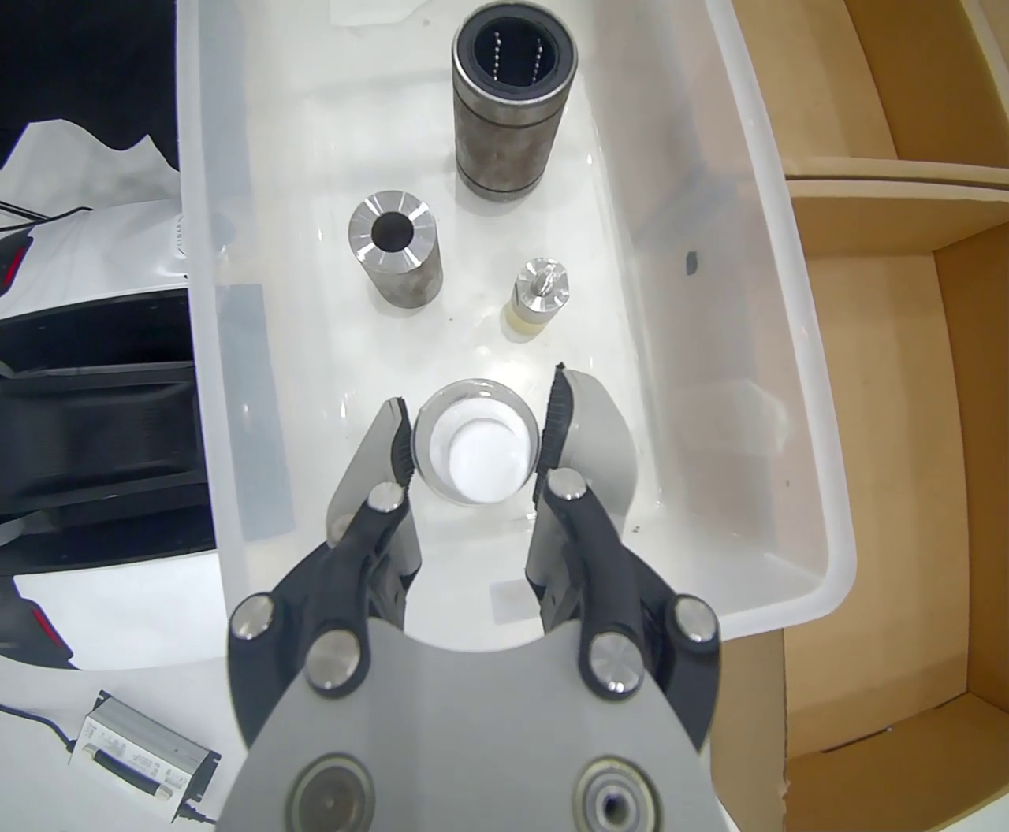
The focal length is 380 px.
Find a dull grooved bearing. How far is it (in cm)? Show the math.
Position in the image: (510, 135)
Opposite edges: (452, 100), (566, 100)
Size in pixels = 566 - 452 = 114 px
Actual size ≈ 4.8 cm
Distance = focal length * actual size / size in pixels = 380 * 4.8 / 114 = 16.0 cm
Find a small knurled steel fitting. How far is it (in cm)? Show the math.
Position in the image: (539, 301)
Opposite edges: (513, 287), (562, 307)
Size in pixels = sqrt((562 - 513)^2 + (307 - 287)^2) = 53 px
Actual size ≈ 2.4 cm
Distance = focal length * actual size / size in pixels = 380 * 2.4 / 53 = 17.2 cm
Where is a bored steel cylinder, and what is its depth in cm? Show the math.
Position in the image: (398, 260)
Opposite edges: (355, 255), (438, 244)
Size in pixels = sqrt((438 - 355)^2 + (255 - 244)^2) = 84 px
Actual size ≈ 3.6 cm
Distance = focal length * actual size / size in pixels = 380 * 3.6 / 84 = 16.3 cm
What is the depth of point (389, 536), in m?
0.08
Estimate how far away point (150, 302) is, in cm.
43.2
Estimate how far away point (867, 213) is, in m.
0.17
